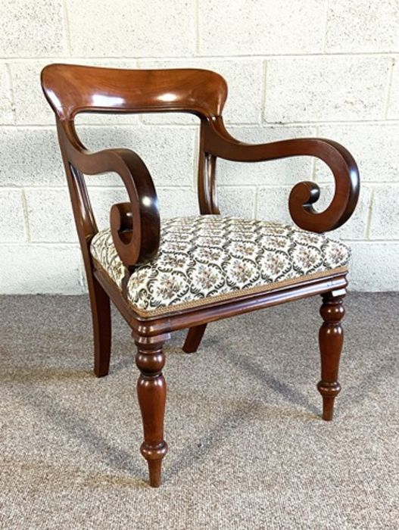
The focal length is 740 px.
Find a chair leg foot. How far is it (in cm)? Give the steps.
Position in the image: (152, 403)
Edge pixels: (149, 339), (155, 486)
Span in pixels = sqrt((155 - 149)^2 + (486 - 339)^2) = 147 px
Actual span: about 31.8 cm
Distance from the camera = focal length * actual span / span in pixels = 740 * 31.8 / 147 = 160.1 cm
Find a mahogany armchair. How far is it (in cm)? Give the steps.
Position in the image: (199, 243)
Edge pixels: (90, 67), (326, 419)
Span in pixels = sqrt((326 - 90)^2 + (419 - 67)^2) = 424 px
Actual span: about 98.8 cm
Distance from the camera = focal length * actual span / span in pixels = 740 * 98.8 / 424 = 172.4 cm
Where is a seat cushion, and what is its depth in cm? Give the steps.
Position in the image: (218, 260)
Edge pixels: (107, 272), (347, 249)
Span in pixels = sqrt((347 - 107)^2 + (272 - 249)^2) = 241 px
Actual span: about 54.3 cm
Distance from the camera = focal length * actual span / span in pixels = 740 * 54.3 / 241 = 166.7 cm
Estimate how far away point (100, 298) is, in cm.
198.7
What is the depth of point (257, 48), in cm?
247.0
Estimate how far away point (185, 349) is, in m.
2.27
